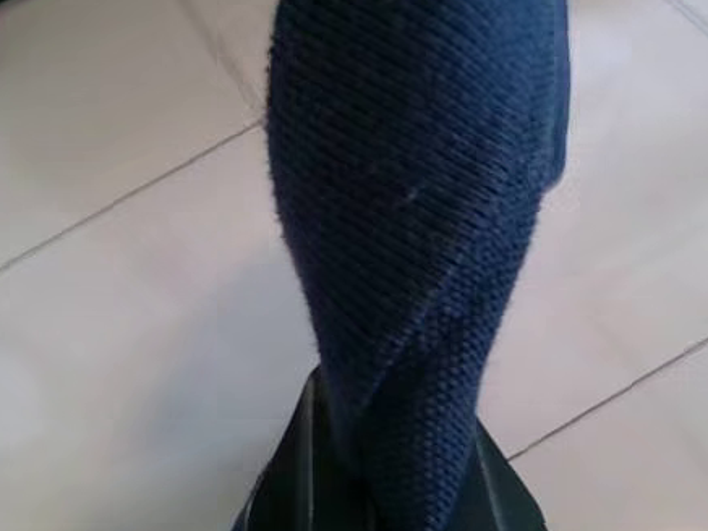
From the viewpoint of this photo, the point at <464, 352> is 0.062m away.
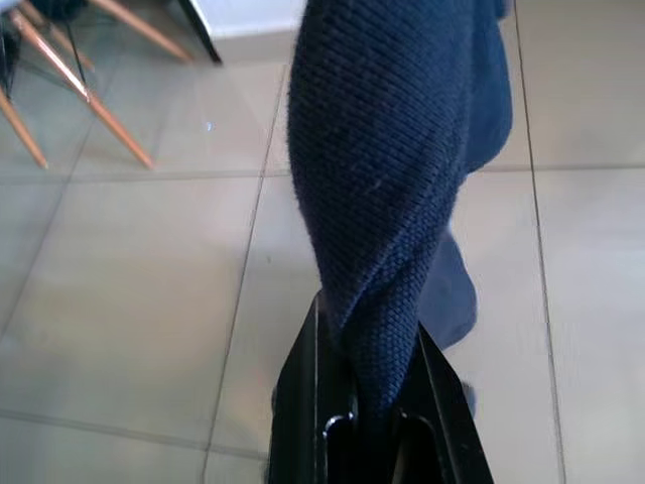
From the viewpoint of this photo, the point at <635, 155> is 0.817m away.
